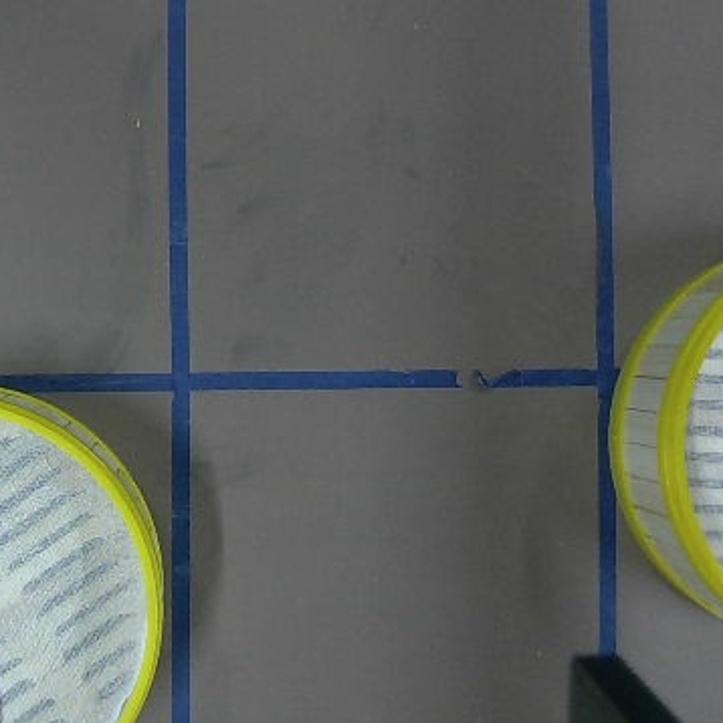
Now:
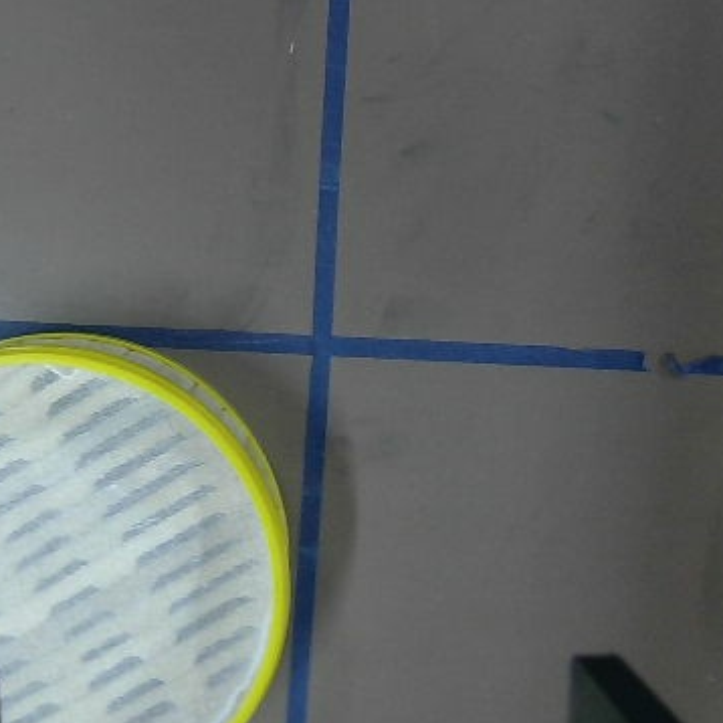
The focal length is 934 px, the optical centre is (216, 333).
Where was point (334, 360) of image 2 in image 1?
[193, 394]
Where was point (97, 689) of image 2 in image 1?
out of view
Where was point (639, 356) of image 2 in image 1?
[452, 375]
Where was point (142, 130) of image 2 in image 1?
[10, 199]
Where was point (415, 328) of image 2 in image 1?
[261, 361]
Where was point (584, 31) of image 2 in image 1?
[385, 102]
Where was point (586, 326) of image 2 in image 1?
[407, 351]
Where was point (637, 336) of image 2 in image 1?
[449, 357]
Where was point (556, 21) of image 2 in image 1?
[361, 95]
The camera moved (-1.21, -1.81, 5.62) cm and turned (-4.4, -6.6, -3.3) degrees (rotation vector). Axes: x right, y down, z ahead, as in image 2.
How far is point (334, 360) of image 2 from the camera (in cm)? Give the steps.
In image 1: (193, 394)
Lens distortion: small
With the camera's turn undone = (193, 394) rotated by (4.4, 6.6, 3.3) degrees = (299, 324)
Shift in y = 324 − 360 = -36 px
Pixels from centre = 324 − 333 = -9 px
Depth = (focal length × move down − pixels from centre × move ahead) ÷ shift = (934 × (-1.81) − (-9) × 5.62) ÷ (-36) = (-1690.54 − (-50.58)) ÷ (-36) = -1639.96 ÷ (-36) = 45.6 cm
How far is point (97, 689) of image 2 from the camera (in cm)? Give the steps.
In image 1: out of view, so can't triangulate
Depth ≈ 45.2 cm
